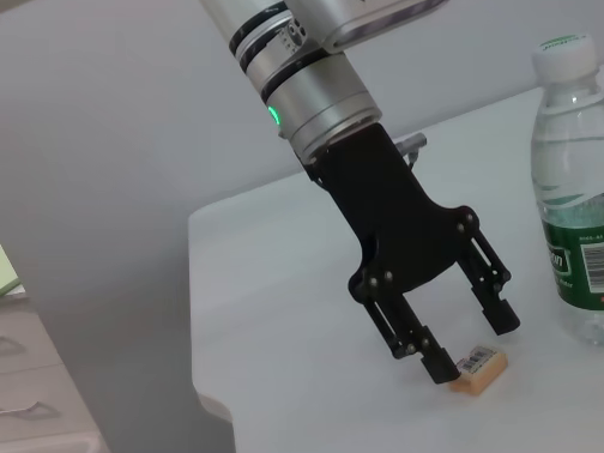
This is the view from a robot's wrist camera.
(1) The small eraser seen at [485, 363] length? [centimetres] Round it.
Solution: 4 cm
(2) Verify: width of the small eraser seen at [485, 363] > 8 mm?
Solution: yes
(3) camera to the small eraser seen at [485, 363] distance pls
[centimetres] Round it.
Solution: 42 cm
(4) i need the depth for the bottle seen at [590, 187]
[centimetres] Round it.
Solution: 39 cm
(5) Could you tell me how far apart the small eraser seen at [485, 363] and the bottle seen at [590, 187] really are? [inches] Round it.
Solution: 5 in
